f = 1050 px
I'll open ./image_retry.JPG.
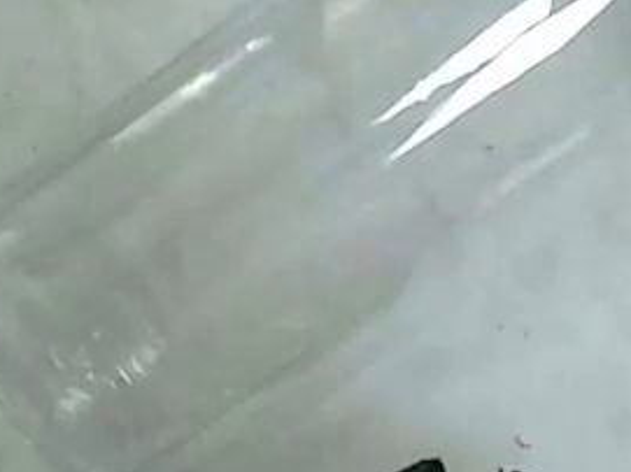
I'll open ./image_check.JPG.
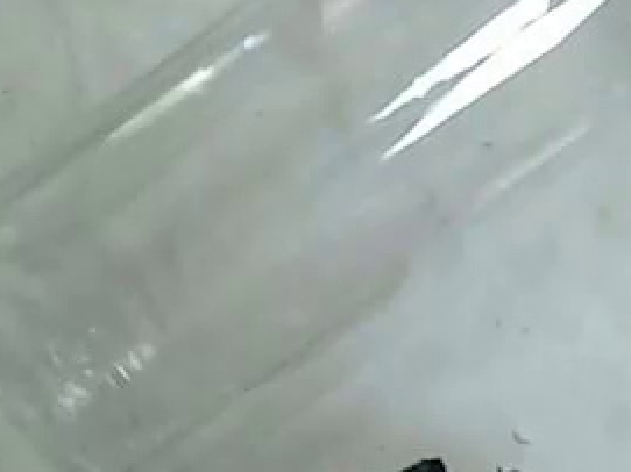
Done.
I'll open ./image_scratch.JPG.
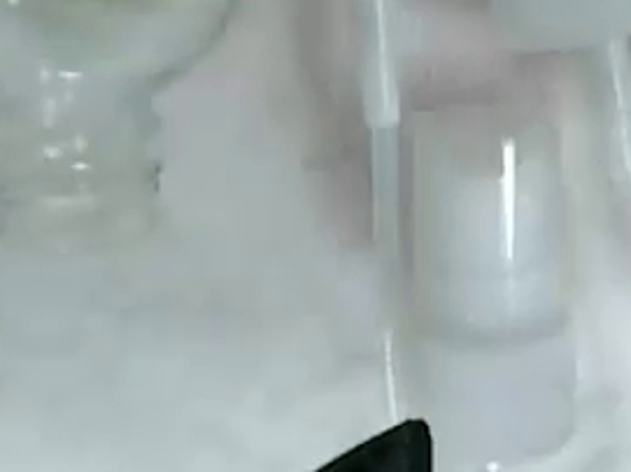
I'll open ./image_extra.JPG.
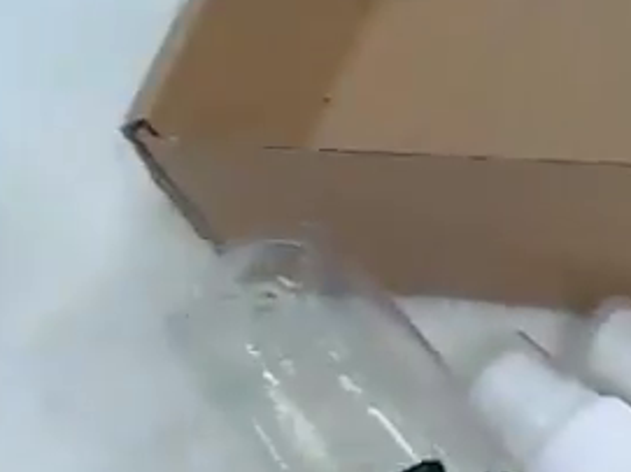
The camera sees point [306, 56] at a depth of 33 centimetres.
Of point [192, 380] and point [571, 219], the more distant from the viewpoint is point [192, 380].
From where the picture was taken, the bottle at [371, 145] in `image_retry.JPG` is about 19 centimetres away.
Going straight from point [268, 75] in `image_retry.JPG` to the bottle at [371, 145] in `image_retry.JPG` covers 2 centimetres.
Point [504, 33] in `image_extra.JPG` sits 33 centimetres from the camera.
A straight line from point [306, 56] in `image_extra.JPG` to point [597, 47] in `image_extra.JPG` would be 9 centimetres long.
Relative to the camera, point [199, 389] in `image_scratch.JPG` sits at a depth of 17 centimetres.
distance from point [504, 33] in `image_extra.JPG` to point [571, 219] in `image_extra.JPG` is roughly 12 centimetres
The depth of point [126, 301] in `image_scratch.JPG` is 16 centimetres.
